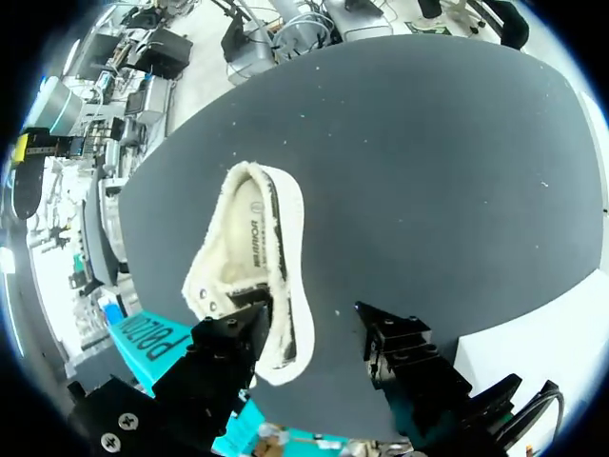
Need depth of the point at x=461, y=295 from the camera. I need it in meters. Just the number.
0.163
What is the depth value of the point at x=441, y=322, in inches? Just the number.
6.9
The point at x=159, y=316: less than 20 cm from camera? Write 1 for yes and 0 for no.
0
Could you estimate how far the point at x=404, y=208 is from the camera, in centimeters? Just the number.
17.4
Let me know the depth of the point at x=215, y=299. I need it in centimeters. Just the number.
16.0
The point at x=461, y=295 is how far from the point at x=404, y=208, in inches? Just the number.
4.6
